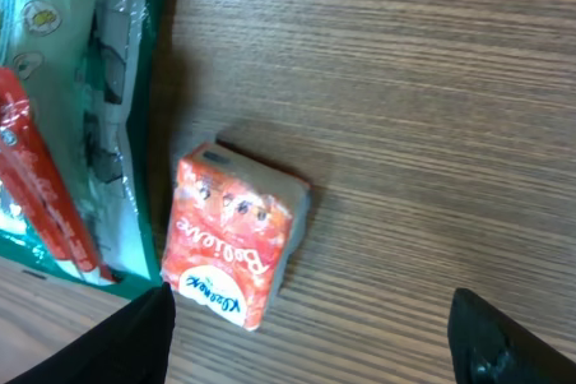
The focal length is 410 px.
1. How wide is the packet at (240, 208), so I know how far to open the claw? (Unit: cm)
5.4 cm
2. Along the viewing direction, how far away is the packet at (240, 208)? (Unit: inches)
6.5 in
